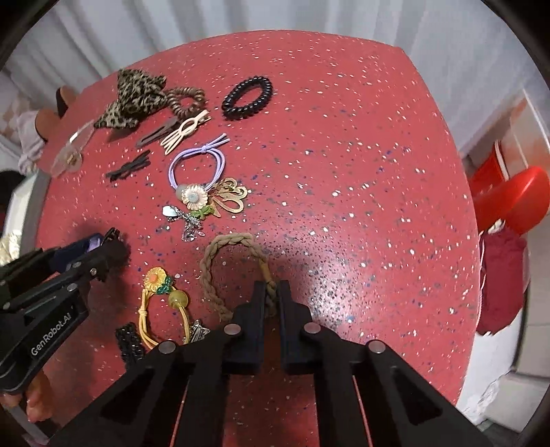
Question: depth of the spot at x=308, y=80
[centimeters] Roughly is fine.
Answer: Around 18 cm

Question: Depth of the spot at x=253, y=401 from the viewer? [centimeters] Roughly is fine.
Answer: Around 11 cm

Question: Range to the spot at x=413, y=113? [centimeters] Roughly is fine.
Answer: Around 16 cm

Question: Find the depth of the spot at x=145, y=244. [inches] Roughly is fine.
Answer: Around 6 in

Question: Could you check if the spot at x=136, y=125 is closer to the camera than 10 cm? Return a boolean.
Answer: False

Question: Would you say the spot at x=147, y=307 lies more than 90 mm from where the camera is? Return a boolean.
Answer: True

